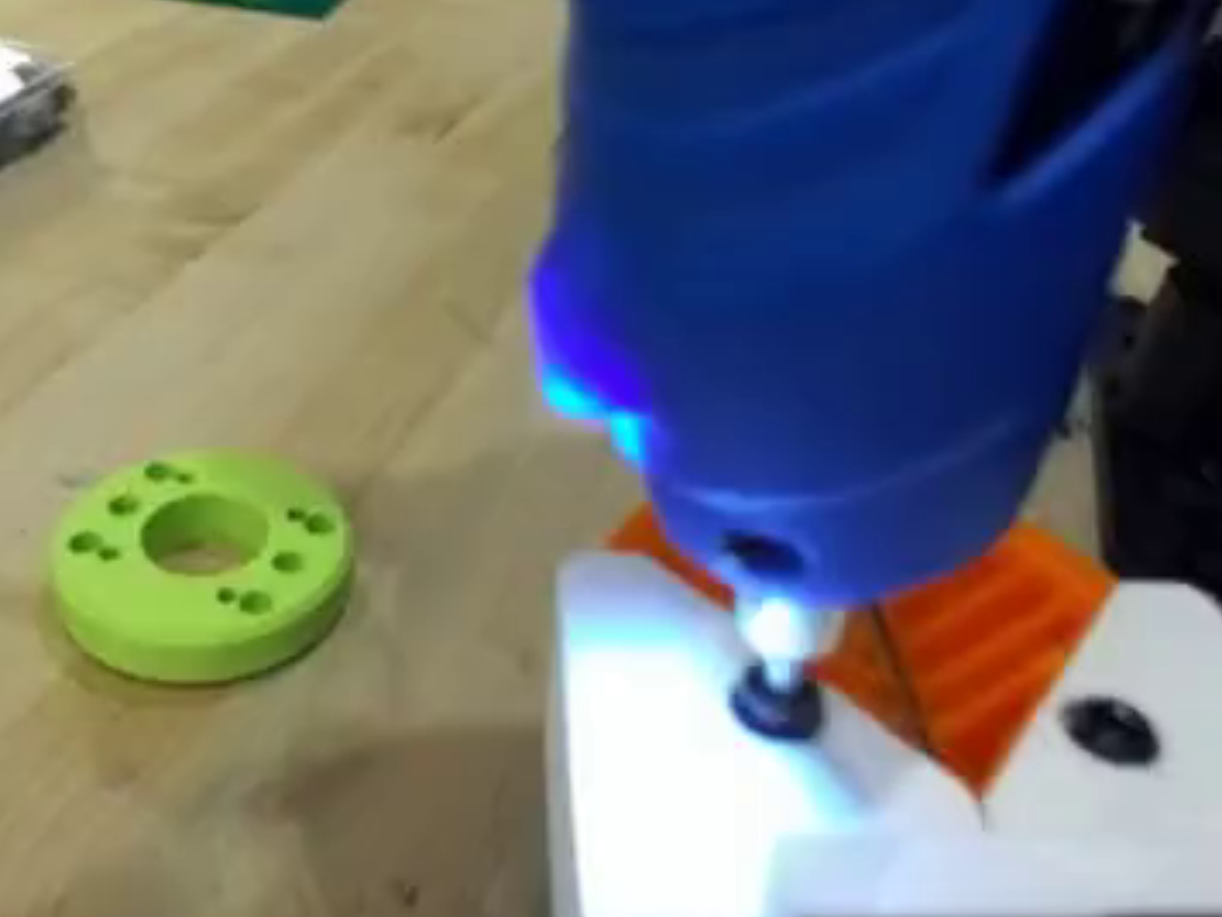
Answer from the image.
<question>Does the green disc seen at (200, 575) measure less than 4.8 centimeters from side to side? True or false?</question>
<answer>False</answer>
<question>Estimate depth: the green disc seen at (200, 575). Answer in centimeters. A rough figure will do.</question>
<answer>Somewhere near 39 centimeters.</answer>
